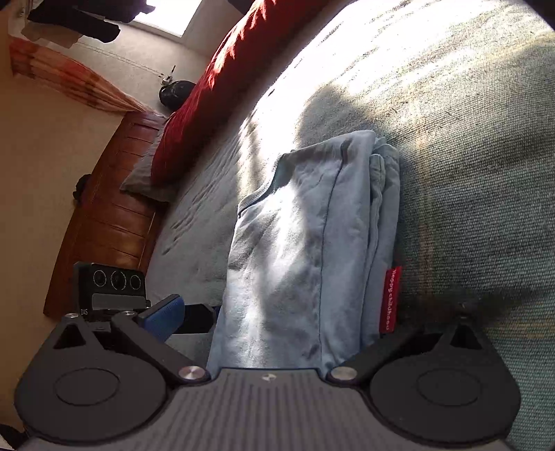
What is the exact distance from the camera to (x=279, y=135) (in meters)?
0.314

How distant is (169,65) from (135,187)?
145.8 cm

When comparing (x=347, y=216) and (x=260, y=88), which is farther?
(x=260, y=88)

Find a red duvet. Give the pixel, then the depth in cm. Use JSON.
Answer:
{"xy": [214, 80], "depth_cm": 67.5}

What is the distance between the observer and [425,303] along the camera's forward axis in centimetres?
9.8

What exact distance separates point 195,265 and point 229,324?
25.4 centimetres

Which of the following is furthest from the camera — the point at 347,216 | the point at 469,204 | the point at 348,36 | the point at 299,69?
the point at 299,69

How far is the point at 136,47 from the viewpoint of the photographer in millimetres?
1752

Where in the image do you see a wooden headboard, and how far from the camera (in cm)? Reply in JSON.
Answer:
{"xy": [104, 221], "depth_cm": 129.0}

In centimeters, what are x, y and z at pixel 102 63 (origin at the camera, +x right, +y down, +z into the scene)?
(-146.9, -154.7, 152.6)

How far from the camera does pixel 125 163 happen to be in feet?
4.711

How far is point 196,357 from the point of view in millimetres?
303

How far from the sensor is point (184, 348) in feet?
1.161

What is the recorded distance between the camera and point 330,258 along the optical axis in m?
0.136

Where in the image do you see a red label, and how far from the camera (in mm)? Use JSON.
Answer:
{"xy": [390, 298], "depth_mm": 99}

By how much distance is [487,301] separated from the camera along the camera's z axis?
0.073 meters

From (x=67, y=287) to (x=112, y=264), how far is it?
0.315m

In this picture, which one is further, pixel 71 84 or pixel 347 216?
pixel 71 84

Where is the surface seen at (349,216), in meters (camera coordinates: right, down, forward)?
(0.042, -0.011, 0.130)

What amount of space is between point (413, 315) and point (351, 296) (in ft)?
0.104
